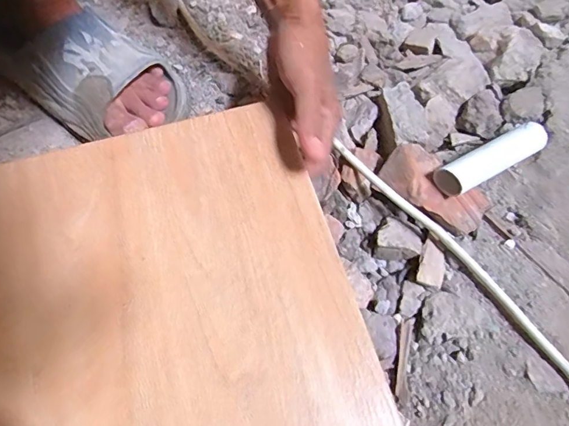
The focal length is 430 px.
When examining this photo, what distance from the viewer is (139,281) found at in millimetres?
323

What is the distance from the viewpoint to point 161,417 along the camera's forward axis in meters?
0.282

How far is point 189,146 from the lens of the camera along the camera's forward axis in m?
0.376

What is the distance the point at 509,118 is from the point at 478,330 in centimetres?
23.4

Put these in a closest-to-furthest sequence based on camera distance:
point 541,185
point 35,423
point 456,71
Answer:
point 35,423 → point 541,185 → point 456,71

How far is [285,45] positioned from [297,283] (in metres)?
0.196

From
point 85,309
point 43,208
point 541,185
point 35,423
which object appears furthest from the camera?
point 541,185

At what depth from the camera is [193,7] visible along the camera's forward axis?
56.4 cm

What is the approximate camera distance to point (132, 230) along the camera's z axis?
0.341 meters

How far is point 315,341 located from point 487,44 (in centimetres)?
42.2

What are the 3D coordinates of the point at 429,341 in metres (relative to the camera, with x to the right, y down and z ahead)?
(0.130, 0.116, 0.384)

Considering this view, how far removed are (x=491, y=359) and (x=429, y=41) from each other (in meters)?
0.368

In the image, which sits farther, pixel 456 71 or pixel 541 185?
pixel 456 71

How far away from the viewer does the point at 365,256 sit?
434 mm

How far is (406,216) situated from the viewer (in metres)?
0.446

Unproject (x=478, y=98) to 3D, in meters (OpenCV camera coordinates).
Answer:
(0.217, -0.129, 0.480)

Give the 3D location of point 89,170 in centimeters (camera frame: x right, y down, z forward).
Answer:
(-16.6, -3.7, 36.6)

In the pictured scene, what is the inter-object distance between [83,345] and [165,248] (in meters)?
0.087

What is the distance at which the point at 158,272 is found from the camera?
326mm

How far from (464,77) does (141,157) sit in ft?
1.208

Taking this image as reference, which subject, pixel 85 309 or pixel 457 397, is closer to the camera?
pixel 85 309

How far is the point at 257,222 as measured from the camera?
1.134 feet

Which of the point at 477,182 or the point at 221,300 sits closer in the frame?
the point at 221,300
